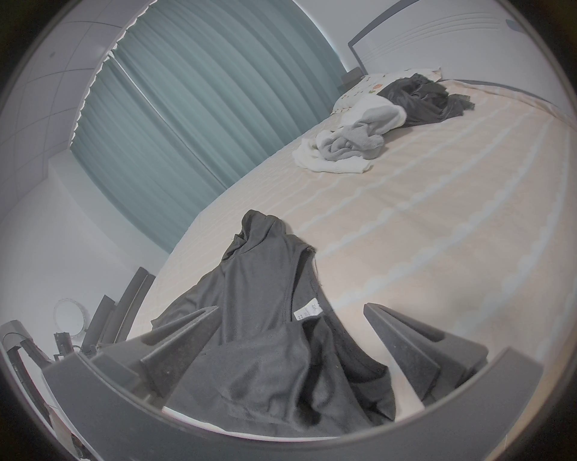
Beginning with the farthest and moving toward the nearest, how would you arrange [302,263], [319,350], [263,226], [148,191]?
1. [148,191]
2. [263,226]
3. [302,263]
4. [319,350]

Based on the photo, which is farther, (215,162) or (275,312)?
(215,162)

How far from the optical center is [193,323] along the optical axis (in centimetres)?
6.4

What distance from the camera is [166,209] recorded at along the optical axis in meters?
1.765

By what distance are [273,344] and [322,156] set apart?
1.319ft

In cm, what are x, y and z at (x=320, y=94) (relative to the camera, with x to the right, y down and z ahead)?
(30.8, -130.3, 119.4)

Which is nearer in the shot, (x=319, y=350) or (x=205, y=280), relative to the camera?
(x=319, y=350)

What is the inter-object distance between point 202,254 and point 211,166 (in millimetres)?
1343

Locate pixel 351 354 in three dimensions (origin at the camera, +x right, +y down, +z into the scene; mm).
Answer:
(56, 111, 110)

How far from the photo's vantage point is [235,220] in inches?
21.77

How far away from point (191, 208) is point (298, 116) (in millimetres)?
1654

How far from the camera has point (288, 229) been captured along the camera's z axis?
30.7cm

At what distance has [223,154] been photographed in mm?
1449

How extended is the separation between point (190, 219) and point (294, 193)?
2018mm

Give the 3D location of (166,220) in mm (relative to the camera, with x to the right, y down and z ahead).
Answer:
(-1742, -136, 1870)

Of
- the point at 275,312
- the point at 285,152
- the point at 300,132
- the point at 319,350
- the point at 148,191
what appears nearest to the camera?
the point at 319,350

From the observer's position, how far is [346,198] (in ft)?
0.864

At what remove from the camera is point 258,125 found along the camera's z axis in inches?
51.79

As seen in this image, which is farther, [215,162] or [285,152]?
[215,162]

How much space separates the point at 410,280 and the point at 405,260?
24 millimetres

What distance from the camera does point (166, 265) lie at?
2.935 feet

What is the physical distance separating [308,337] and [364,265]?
0.330 ft

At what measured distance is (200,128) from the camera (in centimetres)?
125.0
